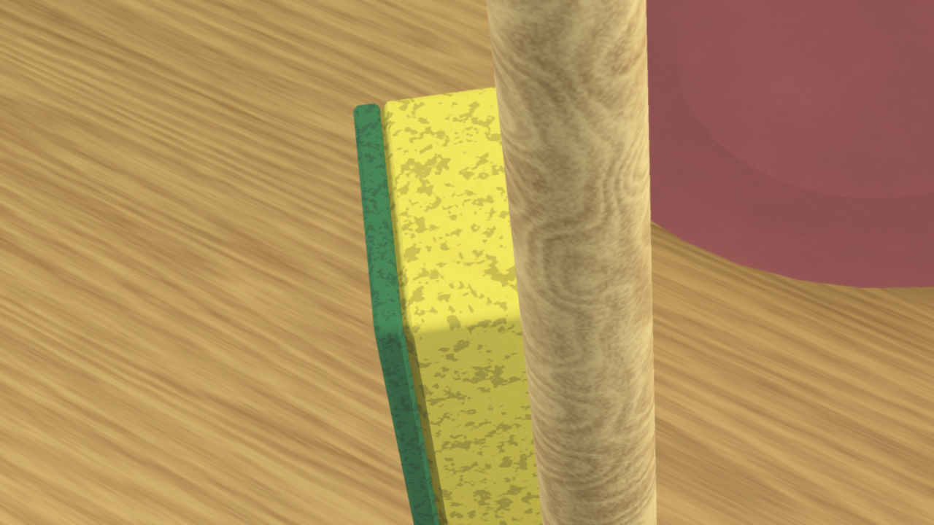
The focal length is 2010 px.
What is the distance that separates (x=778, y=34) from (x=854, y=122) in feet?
0.174

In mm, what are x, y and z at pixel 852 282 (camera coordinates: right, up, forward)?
(131, -7, 685)

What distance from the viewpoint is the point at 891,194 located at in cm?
72.8

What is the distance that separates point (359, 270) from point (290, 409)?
6.4cm

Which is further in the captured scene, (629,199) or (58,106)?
(58,106)

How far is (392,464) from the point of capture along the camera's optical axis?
0.679m

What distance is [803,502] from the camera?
65.7 cm

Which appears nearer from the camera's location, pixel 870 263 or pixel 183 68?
pixel 870 263

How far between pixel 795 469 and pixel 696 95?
16.7 cm

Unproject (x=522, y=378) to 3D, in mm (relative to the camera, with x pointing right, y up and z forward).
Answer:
(12, -25, 433)

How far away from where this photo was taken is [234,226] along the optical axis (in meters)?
0.750

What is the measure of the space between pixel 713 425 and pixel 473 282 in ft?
0.901

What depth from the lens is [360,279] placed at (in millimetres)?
729

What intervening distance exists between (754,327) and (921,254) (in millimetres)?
63

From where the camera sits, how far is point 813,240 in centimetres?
70.5

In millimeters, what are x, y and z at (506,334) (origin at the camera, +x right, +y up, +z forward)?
(8, -15, 420)

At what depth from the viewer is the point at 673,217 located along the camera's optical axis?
711mm

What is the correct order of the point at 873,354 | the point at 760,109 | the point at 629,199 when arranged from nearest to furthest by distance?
the point at 629,199
the point at 873,354
the point at 760,109

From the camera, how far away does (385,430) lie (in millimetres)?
688

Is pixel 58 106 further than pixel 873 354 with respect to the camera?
Yes

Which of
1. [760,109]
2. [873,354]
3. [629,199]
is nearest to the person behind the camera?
[629,199]

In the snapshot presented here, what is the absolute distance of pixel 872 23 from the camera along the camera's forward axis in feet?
2.560

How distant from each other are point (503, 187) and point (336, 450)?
0.266 metres
